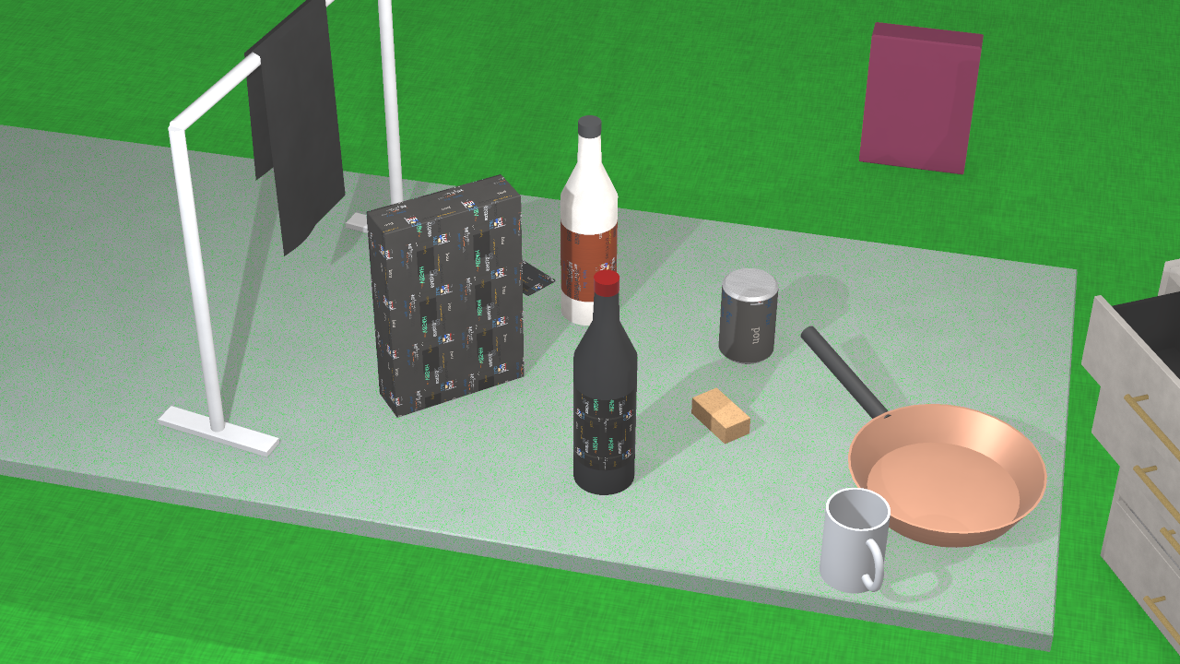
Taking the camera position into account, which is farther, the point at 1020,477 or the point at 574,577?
the point at 574,577

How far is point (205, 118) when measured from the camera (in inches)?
187.46

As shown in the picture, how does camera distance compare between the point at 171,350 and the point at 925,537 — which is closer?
the point at 925,537

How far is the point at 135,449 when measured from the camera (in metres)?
2.490

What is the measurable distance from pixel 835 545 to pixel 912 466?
0.822 feet

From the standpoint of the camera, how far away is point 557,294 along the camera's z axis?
2.761m

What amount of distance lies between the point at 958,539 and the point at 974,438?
8.00 inches

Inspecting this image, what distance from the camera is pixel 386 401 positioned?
8.410ft

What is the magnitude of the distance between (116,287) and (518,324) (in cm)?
61.1

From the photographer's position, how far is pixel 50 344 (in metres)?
2.662

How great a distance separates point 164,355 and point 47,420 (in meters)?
0.187

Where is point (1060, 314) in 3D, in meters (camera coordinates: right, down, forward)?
(0.650, -0.024, 2.730)

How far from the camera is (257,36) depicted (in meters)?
5.089

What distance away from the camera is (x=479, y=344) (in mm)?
2542

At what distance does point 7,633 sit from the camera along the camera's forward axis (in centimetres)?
339.5

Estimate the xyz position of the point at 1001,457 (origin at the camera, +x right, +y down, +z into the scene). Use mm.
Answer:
(514, 157, 2470)

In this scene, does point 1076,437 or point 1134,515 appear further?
point 1076,437
